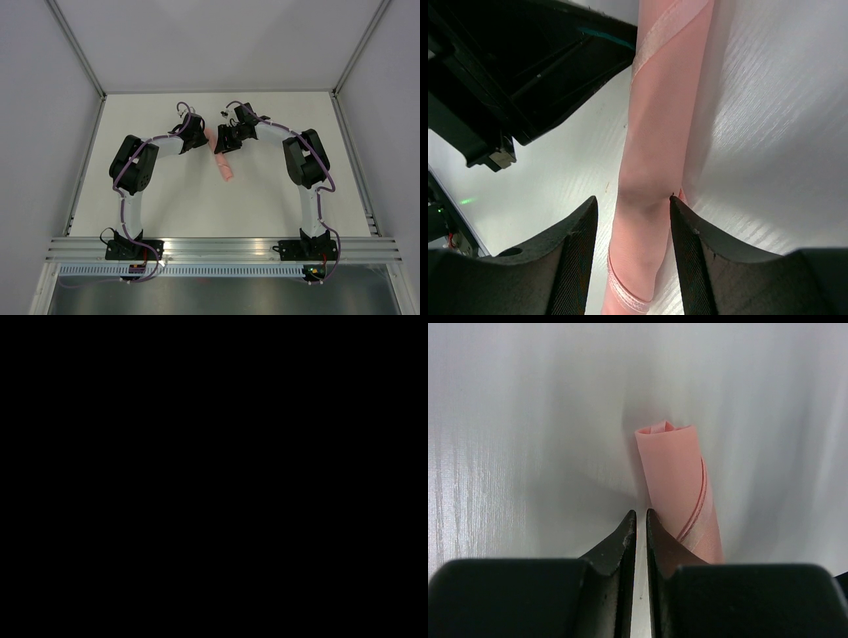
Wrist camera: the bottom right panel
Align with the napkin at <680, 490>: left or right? Right.
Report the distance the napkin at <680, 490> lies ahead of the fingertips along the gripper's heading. ~0.2 in.
